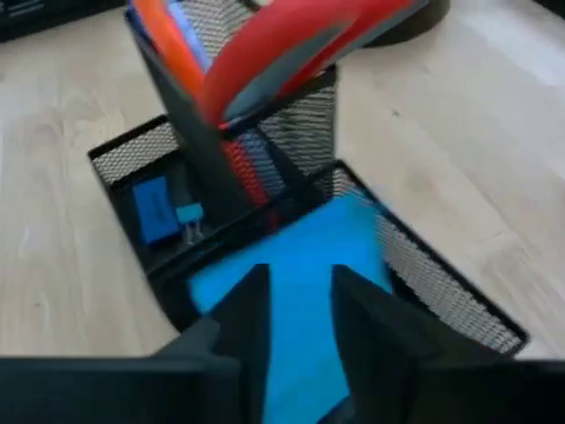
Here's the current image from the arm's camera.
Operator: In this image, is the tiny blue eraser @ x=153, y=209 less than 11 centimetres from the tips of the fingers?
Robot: nope
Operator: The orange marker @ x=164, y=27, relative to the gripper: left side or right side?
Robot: left
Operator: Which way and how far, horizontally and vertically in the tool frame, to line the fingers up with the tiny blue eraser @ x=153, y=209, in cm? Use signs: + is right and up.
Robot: (-7.6, -2.2)
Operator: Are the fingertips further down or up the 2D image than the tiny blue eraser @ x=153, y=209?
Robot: down
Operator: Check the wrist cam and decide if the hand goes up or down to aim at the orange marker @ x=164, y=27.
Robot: up
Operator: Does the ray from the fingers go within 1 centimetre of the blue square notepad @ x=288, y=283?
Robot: nope
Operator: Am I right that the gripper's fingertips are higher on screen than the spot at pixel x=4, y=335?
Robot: yep
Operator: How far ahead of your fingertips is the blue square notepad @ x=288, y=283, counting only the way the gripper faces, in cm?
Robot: 4.4
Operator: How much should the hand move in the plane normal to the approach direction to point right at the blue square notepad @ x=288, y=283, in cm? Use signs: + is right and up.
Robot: (0.1, -2.7)
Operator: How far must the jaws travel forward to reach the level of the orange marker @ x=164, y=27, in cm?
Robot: 7.3
